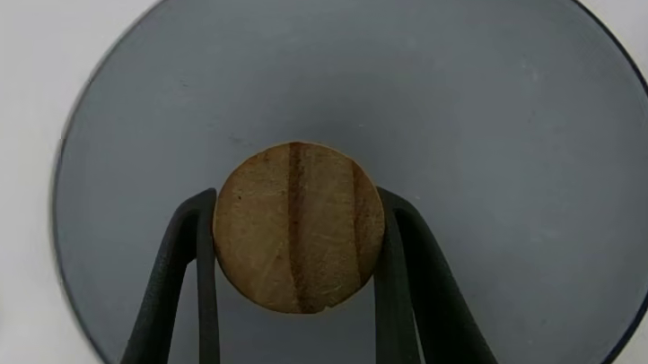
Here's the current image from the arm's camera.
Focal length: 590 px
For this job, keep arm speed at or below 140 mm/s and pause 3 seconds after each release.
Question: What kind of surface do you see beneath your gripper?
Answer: There is a round, flat grey surface with a dark edge, set against a white background.

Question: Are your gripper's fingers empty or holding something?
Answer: Holding something

Question: From where the camera is, is point (134,289) the more distant one compared to the point near (299,228)?
Answer: yes

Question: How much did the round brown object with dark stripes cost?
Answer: I can't tell its price from the photo.

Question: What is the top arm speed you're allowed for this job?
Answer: 140 mm/s

Question: How far are point (129,107) and the plate near (512,116) from each other? Tell me briefly.
Answer: Looks like 16.6 cm.

Question: what is distance of the plate near (512,116) to the camera
Tell me briefly.
Answer: 25.4 cm or so.

Question: Camera distance of point (129,107)? Tell me briefly.
Answer: 26.6 cm from the camera.

